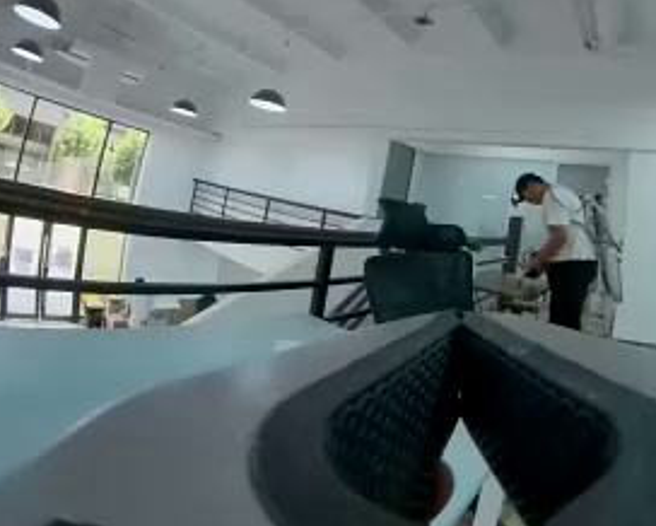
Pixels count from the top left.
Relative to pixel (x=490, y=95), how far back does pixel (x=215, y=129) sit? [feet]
10.7 feet
